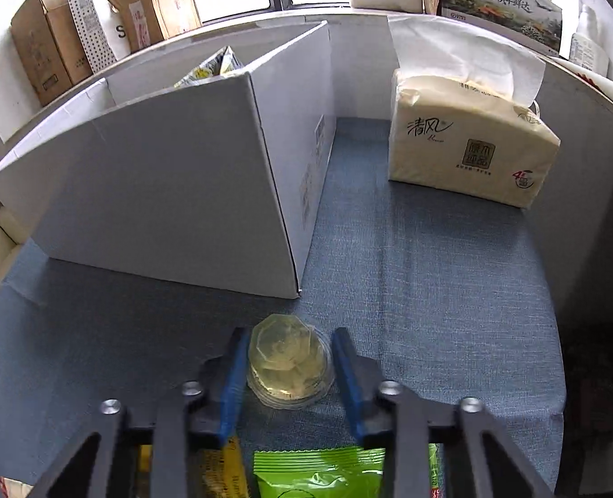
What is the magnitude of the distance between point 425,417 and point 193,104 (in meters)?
0.111

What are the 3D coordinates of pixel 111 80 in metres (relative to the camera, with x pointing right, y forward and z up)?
(-0.241, 0.236, 0.221)

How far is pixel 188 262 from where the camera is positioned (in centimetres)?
14.2

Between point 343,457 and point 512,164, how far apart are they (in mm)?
215

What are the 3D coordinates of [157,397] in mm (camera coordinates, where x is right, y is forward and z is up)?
(-81, 119, -81)

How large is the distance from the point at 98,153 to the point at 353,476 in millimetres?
167

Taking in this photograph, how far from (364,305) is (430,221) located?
83 mm

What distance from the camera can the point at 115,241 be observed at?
14.0 centimetres

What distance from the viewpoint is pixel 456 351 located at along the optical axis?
12.4 cm

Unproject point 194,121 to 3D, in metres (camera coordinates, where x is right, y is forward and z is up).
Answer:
(-0.033, 0.073, 0.039)

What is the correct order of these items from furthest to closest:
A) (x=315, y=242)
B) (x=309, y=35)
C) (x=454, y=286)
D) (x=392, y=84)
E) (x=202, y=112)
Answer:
1. (x=392, y=84)
2. (x=315, y=242)
3. (x=454, y=286)
4. (x=309, y=35)
5. (x=202, y=112)

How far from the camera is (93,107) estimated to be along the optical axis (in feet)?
0.764

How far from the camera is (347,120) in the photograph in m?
0.288

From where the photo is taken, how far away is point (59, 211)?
0.125 metres

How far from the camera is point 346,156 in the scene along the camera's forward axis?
239 millimetres

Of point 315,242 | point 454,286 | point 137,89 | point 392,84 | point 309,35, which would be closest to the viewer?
point 309,35

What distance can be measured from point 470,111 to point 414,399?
17.5 centimetres

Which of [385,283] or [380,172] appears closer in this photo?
[385,283]

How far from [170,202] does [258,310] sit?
78mm

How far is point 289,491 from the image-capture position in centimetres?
7.6

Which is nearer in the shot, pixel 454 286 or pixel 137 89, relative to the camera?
pixel 454 286

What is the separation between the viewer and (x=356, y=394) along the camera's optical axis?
7.6 cm
